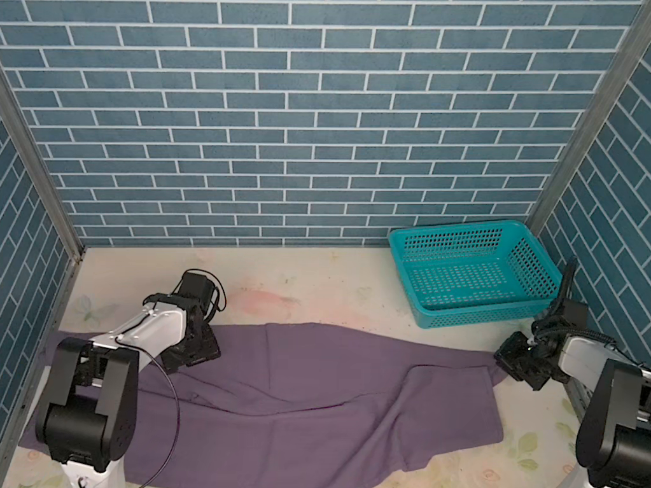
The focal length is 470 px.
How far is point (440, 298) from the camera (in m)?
1.139
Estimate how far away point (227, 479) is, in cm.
85.5
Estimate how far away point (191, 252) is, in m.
1.264
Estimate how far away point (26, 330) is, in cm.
105.3
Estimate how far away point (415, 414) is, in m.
0.931
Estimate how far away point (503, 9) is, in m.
0.830
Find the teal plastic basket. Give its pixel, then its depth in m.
(448, 273), 1.188 m
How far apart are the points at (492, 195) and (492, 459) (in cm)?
62.3
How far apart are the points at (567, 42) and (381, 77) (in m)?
0.346
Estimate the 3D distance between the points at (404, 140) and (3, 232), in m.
0.868
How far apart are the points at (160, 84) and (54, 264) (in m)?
0.543
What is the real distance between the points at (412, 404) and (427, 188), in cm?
52.0
